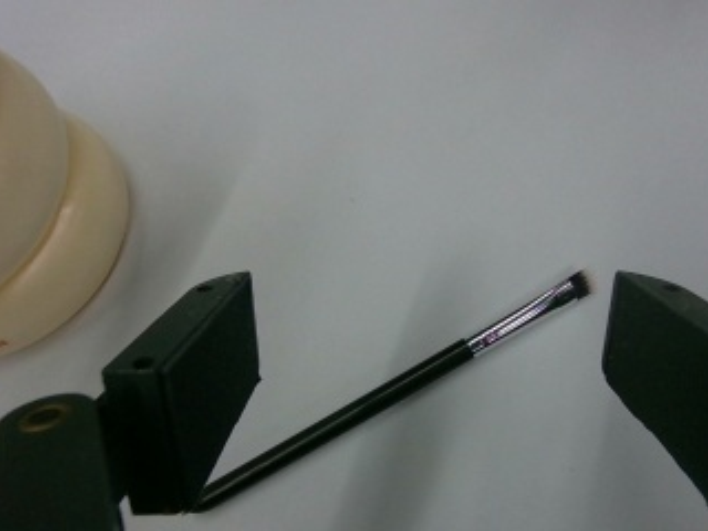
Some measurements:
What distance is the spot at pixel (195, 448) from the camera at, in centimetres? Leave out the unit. 7.4
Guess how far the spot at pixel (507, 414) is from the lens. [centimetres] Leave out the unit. 14.9
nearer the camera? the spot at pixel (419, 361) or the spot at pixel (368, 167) spot at pixel (419, 361)
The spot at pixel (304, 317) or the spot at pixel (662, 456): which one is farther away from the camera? spot at pixel (304, 317)
